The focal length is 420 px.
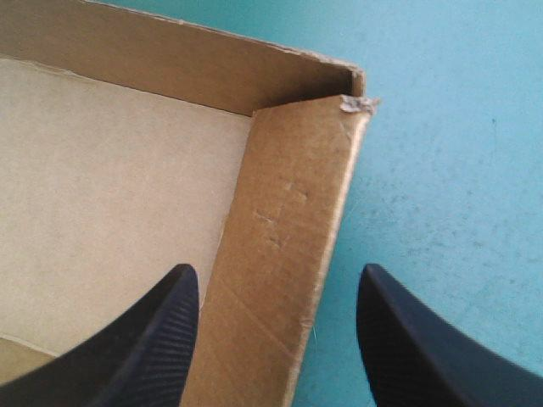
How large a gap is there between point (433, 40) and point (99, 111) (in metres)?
0.208

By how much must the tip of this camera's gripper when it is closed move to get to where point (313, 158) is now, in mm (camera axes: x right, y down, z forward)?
(15, -42, 34)

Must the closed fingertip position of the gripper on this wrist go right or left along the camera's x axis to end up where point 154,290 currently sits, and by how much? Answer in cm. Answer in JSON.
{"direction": "left", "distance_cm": 2.9}

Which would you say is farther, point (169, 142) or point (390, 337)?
point (169, 142)

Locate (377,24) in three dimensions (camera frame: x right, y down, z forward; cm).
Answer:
(6.3, -9.5, 25.1)

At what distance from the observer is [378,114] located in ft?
0.808

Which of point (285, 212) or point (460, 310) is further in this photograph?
point (460, 310)

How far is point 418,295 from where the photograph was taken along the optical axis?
23.5 centimetres

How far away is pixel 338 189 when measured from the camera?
13.8 centimetres

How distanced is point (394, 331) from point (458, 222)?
166mm

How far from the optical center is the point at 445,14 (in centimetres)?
24.5

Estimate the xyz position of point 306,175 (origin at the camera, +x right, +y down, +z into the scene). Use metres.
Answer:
(0.014, -0.003, 0.158)

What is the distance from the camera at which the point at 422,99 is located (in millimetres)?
243

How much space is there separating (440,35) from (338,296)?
162 millimetres

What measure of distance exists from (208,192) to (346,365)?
12.8cm

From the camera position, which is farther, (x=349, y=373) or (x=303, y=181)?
(x=349, y=373)

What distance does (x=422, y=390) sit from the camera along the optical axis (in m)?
0.074

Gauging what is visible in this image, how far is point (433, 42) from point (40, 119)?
247 millimetres

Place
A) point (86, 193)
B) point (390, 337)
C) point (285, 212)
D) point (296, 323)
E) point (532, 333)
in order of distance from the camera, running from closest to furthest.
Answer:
1. point (390, 337)
2. point (296, 323)
3. point (285, 212)
4. point (532, 333)
5. point (86, 193)

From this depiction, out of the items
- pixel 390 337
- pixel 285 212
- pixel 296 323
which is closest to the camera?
pixel 390 337

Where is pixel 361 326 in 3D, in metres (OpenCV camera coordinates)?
(0.025, 0.039, 0.115)

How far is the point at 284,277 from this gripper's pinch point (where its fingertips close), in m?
0.034

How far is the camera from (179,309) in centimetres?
10.1

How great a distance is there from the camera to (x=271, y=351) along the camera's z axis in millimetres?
152

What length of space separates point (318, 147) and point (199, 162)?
12.0cm

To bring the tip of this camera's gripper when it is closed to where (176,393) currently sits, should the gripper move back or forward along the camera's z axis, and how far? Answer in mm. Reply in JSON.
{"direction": "back", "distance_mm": 21}

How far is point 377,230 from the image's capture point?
24.1 cm
